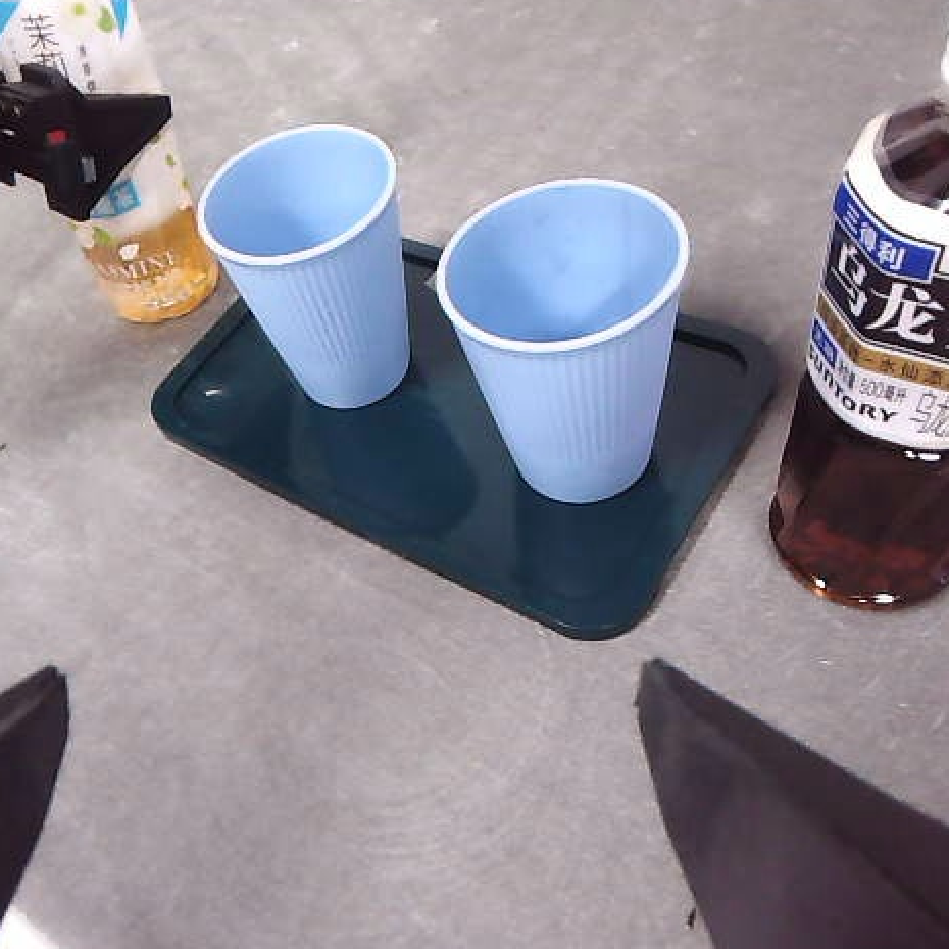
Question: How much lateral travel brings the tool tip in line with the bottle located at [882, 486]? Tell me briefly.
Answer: My estimate is 156 millimetres to the right.

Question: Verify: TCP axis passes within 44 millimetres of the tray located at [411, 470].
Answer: No.

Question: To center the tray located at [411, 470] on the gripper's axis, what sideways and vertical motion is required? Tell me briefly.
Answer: Go 25 millimetres to the right and 75 millimetres down.

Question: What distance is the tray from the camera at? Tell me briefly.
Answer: 408 millimetres, roughly.

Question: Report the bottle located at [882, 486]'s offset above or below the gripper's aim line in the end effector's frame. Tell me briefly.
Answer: The gripper should go 31 millimetres down.

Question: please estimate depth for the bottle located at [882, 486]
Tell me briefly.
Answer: 274 millimetres or so.

